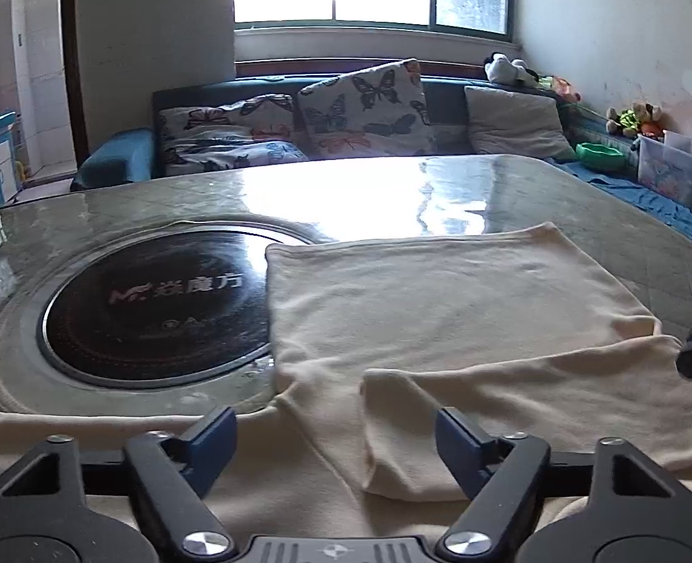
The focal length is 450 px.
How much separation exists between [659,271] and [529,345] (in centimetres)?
23.8

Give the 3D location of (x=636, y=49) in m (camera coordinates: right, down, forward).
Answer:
(1.617, -1.315, 1.880)

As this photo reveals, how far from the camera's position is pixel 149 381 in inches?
9.86

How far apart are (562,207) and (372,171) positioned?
26.6 centimetres

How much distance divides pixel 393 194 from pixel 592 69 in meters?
2.562

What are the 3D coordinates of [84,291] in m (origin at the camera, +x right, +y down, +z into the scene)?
(-0.224, 0.006, 0.341)

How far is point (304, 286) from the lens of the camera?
13.21 inches

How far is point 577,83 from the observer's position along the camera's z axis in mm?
2414

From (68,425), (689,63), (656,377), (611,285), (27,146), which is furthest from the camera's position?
(27,146)

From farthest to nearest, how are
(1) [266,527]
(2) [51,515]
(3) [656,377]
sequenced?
1. (3) [656,377]
2. (1) [266,527]
3. (2) [51,515]

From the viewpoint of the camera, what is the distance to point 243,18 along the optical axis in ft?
8.115

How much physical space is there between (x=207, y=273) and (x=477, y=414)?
25.1 centimetres

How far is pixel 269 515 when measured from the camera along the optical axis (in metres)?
0.166

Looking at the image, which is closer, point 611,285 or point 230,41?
point 611,285

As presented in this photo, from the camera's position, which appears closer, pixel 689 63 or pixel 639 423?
pixel 639 423

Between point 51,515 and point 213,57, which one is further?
point 213,57

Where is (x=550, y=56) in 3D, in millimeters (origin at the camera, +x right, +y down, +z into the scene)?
(1396, -1553, 2578)

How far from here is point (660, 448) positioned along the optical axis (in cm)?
18.9

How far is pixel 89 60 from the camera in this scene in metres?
1.706

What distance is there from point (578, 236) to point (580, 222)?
0.161ft

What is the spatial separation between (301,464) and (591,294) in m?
0.272

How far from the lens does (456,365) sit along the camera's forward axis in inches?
10.13

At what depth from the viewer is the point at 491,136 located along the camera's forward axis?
216.5cm
